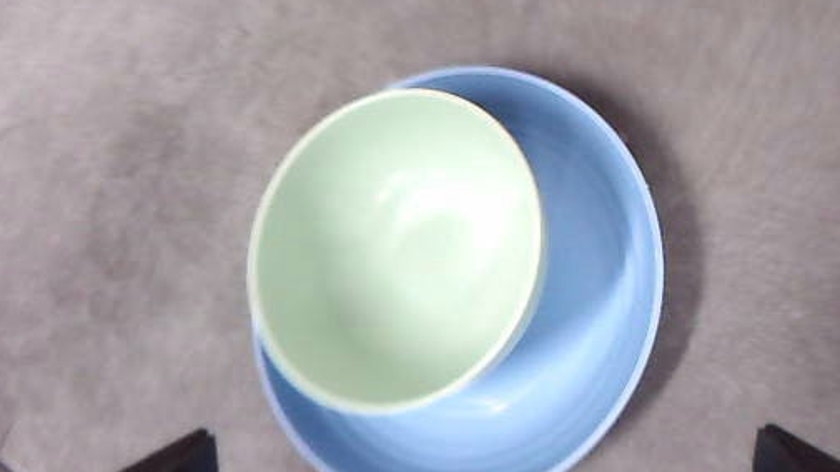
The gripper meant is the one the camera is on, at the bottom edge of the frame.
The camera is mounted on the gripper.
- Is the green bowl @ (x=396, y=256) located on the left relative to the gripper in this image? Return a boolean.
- True
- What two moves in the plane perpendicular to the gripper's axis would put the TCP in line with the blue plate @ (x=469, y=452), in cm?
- The gripper should go 0.7cm to the left and 12.0cm down.
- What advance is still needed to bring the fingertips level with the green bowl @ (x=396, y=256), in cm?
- 23.3cm in the pointing direction.
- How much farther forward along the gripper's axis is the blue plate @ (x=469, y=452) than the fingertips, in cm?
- Something like 17.3cm.
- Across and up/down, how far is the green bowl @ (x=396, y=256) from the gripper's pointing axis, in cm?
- The in-plane displacement from the gripper axis to the green bowl @ (x=396, y=256) amounts to 4.3cm to the left and 5.1cm down.
